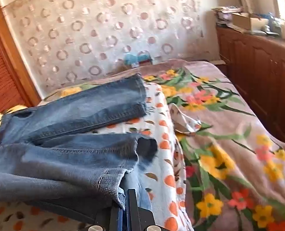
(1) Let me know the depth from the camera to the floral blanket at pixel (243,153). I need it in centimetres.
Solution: about 56.3cm
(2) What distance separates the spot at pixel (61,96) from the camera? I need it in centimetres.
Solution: about 138.4cm
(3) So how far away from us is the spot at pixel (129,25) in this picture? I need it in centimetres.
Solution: about 191.3cm
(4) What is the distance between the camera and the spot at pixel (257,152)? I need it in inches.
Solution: about 21.5in
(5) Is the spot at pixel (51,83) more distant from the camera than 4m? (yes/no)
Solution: no
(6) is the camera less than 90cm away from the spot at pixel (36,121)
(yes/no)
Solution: yes
